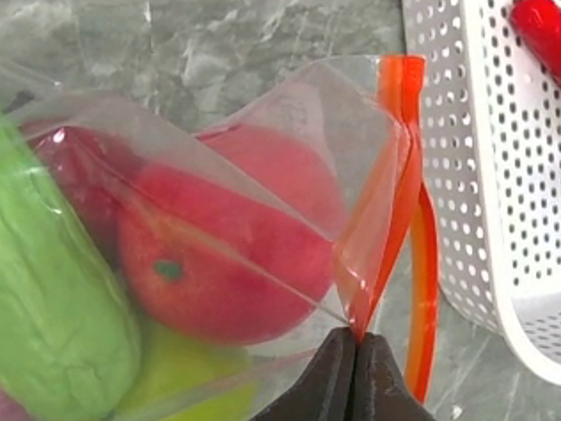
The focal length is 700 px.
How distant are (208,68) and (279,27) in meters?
0.046

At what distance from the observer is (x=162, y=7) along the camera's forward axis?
1.139 feet

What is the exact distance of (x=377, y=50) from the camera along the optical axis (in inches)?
15.72

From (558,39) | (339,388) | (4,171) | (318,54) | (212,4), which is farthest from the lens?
(558,39)

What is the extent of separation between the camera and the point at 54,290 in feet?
0.744

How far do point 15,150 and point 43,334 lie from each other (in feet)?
0.191

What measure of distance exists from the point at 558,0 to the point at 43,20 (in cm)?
32.2

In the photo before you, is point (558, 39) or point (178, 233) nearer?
point (178, 233)

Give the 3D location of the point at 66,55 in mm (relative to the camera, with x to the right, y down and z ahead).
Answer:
(-92, -67, 329)

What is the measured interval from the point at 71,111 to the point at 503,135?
260mm

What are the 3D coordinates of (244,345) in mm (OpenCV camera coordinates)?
(-13, 48, 249)

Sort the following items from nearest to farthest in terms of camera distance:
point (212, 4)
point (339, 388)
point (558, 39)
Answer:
point (339, 388) → point (212, 4) → point (558, 39)

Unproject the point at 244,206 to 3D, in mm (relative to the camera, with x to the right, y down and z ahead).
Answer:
(-12, -1, 248)

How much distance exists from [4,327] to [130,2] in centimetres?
17.6

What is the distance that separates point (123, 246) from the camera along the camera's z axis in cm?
24.6

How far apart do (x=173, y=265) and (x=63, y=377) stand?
0.049 meters

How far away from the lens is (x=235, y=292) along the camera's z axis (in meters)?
0.240

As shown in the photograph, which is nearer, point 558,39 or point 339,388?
point 339,388

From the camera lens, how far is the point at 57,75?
32.7 cm

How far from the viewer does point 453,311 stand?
427 mm

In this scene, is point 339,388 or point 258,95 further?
point 258,95

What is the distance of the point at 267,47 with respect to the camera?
370mm

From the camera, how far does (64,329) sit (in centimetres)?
22.7
